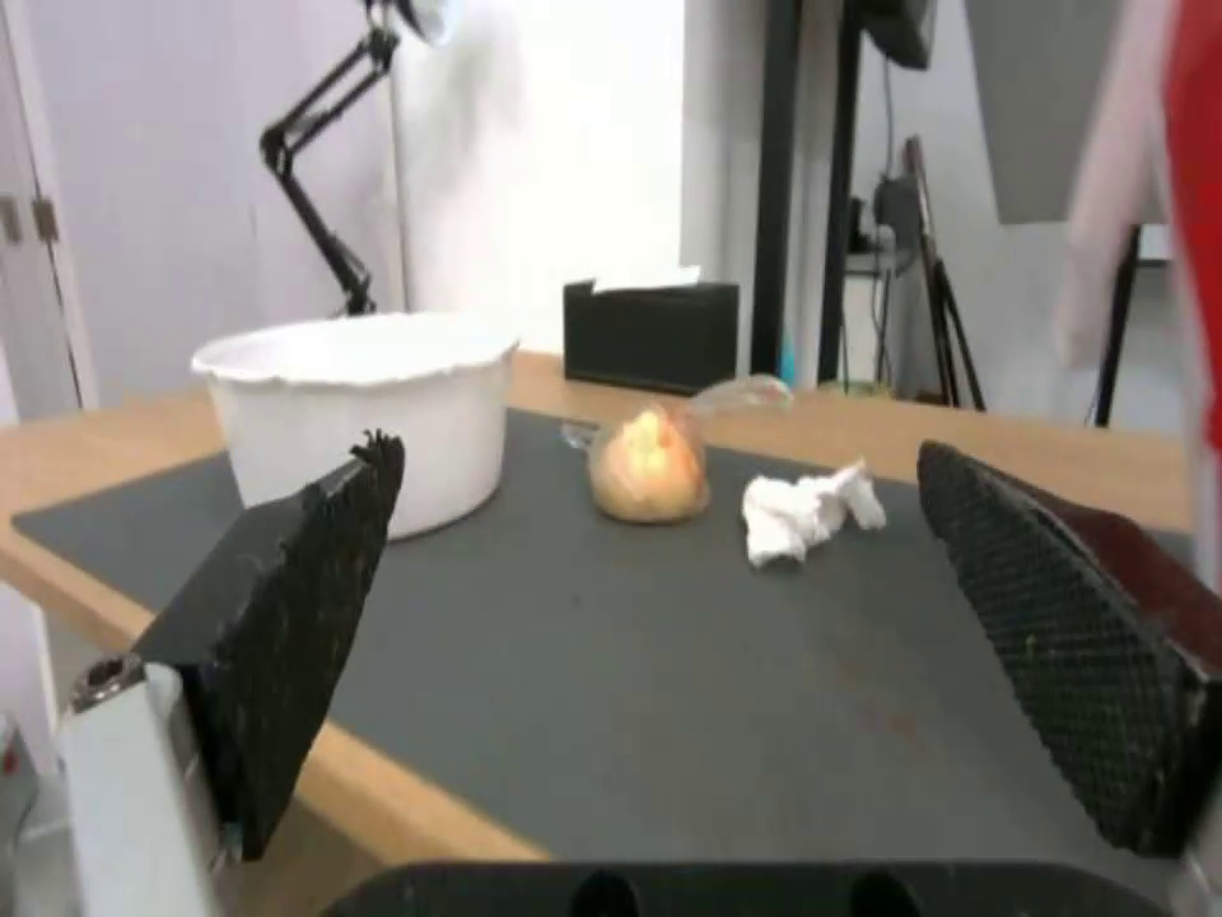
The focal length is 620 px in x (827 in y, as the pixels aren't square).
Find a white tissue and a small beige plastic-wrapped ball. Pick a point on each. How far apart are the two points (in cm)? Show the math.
White tissue: pixel (791, 517), depth: about 40.6 cm
Small beige plastic-wrapped ball: pixel (647, 462), depth: about 43.4 cm
Gap across the image: about 9.6 cm
Depth gap = 43.4 - 40.6 = 2.8 cm
Total distance = sqrt(gap across the image^2 + depth gap^2) = sqrt(9.6^2 + 2.8^2) = 10.0 cm
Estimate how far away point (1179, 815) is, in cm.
7.1
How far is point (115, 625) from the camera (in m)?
0.340
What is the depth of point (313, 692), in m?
0.091
